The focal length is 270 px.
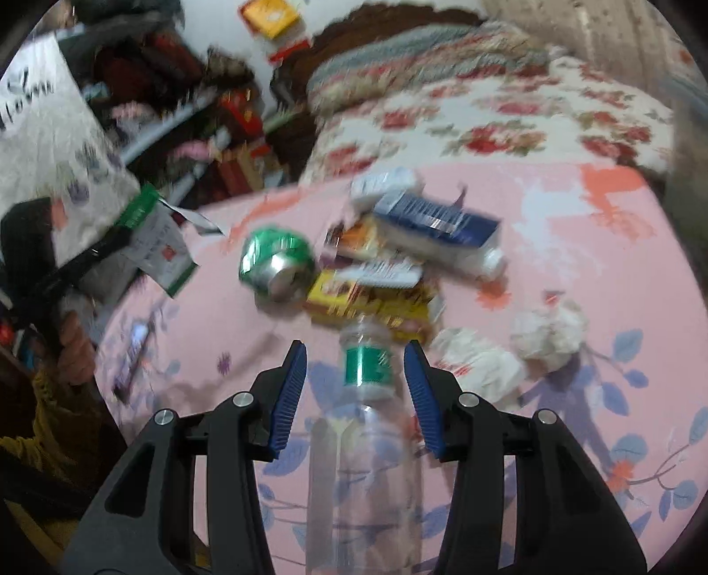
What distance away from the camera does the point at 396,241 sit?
0.913 ft

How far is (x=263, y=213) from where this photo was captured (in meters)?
0.514

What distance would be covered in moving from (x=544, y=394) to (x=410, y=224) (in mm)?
188

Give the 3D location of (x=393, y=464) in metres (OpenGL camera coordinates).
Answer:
(0.030, -0.134, -0.169)

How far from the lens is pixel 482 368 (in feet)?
0.492

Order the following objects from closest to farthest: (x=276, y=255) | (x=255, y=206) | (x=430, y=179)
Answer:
1. (x=276, y=255)
2. (x=430, y=179)
3. (x=255, y=206)

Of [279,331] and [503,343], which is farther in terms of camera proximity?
[279,331]

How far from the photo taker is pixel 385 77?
107.1 cm

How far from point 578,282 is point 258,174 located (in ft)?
6.170

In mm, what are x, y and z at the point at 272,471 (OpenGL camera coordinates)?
(-71, -165, -193)

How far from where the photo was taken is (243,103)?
164.3cm

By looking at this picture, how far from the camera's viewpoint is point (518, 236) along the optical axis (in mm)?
258

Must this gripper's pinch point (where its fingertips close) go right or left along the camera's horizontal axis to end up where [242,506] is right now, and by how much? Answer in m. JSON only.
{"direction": "left", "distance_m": 0.024}

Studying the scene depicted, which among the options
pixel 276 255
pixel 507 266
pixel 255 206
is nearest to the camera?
pixel 507 266

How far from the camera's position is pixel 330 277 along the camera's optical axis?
280 mm

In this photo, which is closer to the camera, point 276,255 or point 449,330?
point 449,330

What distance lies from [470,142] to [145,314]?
0.828 metres

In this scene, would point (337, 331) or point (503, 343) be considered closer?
point (503, 343)

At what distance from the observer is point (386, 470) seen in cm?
16.8

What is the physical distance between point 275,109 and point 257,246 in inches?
85.00

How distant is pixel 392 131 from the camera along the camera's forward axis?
0.747m

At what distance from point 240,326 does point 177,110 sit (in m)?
1.757

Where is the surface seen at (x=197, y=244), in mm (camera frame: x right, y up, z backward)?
(-364, 93, -559)

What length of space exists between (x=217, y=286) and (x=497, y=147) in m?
0.635

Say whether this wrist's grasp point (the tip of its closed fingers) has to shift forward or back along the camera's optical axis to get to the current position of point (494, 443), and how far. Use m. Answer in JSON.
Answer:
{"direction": "back", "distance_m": 0.075}

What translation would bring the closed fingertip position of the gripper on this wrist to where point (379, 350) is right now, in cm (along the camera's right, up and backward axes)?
(1.6, -0.9, -5.5)

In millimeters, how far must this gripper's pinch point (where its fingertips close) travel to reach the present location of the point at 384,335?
71
